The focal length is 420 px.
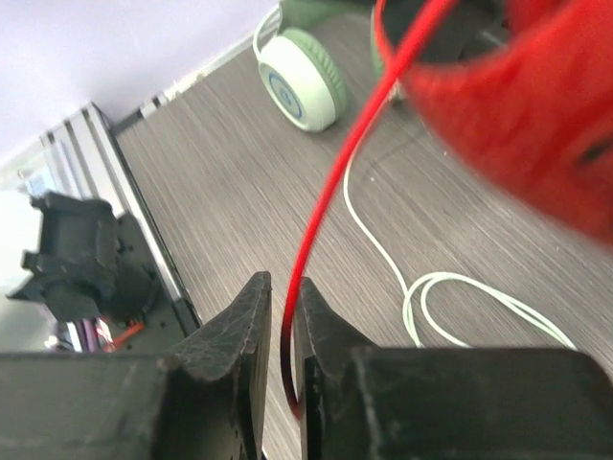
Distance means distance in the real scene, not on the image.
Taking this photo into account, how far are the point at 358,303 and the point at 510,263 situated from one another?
0.130 metres

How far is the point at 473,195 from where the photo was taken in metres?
0.383

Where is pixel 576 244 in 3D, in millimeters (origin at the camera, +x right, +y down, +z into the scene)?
(219, 12, 344)

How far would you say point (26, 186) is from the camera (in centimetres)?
54.2

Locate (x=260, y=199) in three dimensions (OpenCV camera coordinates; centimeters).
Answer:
(-5.0, -3.2, 43.8)

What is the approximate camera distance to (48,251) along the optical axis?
28.0 centimetres

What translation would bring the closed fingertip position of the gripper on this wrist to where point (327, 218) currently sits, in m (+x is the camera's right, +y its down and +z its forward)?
(0.029, -0.032, 0.261)

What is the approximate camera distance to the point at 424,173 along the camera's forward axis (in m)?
0.403

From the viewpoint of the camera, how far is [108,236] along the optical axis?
325mm

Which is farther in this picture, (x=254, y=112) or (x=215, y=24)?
(x=215, y=24)

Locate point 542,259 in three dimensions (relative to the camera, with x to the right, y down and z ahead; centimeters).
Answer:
(19.3, 2.4, 34.5)

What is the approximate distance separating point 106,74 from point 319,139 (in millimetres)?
330

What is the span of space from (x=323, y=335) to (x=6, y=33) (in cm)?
57.0

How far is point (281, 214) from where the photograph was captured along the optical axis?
1.394ft

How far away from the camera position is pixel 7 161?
57.4cm

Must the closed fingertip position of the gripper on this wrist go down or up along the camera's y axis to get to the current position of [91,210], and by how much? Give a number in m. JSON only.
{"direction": "up", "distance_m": 0.035}

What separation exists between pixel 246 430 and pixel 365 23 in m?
0.521

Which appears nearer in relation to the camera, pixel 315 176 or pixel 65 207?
pixel 65 207

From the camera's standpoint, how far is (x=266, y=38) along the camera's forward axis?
54.3 centimetres

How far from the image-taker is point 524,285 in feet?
1.118

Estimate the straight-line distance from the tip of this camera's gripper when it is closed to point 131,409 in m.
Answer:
0.117

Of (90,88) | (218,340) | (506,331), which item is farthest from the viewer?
(90,88)

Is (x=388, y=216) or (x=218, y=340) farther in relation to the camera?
(x=388, y=216)

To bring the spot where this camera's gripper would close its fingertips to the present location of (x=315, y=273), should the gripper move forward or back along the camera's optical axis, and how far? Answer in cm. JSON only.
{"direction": "forward", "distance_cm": 24.0}

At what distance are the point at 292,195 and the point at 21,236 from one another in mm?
243

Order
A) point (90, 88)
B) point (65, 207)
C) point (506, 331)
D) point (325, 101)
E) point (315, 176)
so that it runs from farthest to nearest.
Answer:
1. point (90, 88)
2. point (315, 176)
3. point (325, 101)
4. point (506, 331)
5. point (65, 207)
